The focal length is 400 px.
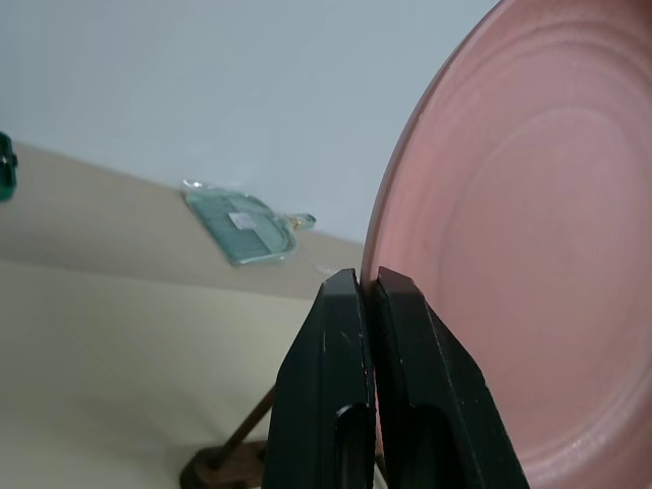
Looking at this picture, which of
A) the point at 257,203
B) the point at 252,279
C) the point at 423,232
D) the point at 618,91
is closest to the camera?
the point at 423,232

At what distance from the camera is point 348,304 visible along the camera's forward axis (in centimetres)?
7.8

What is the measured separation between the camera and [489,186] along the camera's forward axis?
12.9cm

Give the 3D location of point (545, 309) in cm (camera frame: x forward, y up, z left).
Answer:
(14.6, -2.3, -8.0)

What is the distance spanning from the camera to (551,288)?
146mm

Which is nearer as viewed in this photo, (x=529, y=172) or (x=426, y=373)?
(x=426, y=373)

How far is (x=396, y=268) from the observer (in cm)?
11.4

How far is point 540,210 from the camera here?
139mm

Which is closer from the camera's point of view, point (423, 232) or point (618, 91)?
point (423, 232)

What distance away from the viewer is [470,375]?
6.6cm

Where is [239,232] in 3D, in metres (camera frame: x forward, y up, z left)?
(0.526, 0.018, 0.113)

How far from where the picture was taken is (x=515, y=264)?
0.137m

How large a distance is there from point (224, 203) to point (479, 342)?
47.6 centimetres

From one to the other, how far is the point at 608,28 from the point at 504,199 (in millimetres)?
72

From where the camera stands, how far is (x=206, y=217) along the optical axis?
51.6cm

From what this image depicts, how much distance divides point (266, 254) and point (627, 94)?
423 mm

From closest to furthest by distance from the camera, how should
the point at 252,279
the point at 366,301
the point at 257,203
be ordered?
the point at 366,301, the point at 252,279, the point at 257,203

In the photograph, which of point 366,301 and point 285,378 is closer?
point 285,378

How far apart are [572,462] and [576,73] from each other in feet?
0.486

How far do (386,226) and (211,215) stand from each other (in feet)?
1.496

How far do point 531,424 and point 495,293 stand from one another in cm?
5.8

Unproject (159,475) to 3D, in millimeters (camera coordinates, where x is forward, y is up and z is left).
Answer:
(233, -134, 98)

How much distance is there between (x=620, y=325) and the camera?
168mm
